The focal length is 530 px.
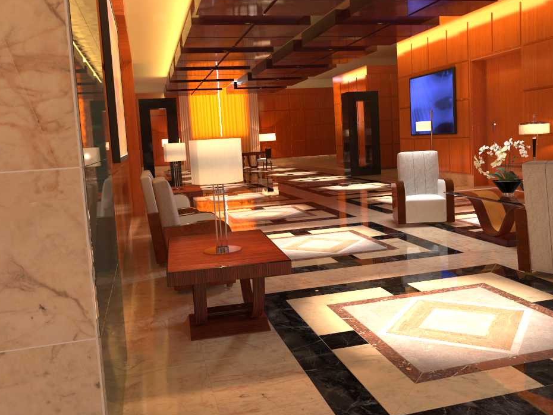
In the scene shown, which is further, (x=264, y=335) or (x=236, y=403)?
(x=264, y=335)

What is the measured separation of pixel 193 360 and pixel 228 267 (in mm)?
581

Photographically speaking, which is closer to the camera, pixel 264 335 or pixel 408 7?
pixel 264 335

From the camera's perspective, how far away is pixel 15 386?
182cm

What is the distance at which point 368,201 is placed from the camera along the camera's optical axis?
32.0 ft

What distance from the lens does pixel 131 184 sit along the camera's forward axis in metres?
9.45

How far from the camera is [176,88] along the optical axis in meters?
19.4

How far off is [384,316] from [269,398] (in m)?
1.30

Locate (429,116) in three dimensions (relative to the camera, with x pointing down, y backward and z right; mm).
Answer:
(-2180, -12460, 3644)

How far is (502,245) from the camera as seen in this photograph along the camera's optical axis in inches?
217

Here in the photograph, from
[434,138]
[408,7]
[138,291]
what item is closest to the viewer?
[138,291]

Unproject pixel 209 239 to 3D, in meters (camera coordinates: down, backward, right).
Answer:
(0.24, -3.94, -0.50)

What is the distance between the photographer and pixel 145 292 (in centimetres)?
458

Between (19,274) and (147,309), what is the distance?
2.40 metres

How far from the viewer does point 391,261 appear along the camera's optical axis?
5142 mm

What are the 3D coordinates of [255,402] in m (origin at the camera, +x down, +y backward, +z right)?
(0.93, -2.56, -0.10)

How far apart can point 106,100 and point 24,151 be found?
2.42 metres

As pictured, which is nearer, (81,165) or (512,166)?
(81,165)

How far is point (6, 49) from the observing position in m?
1.69

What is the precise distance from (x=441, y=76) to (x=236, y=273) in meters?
10.1

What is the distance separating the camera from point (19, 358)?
5.95 feet

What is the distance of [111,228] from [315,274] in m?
2.45

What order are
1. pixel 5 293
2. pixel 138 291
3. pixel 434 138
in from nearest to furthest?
pixel 5 293, pixel 138 291, pixel 434 138
